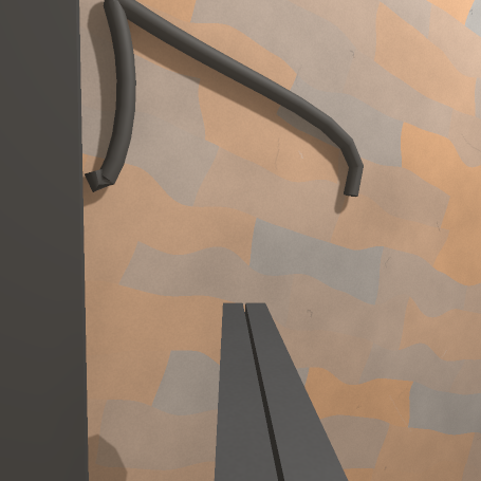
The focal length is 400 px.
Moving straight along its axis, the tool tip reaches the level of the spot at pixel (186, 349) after 2.6 centimetres.
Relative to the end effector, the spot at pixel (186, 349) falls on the left.
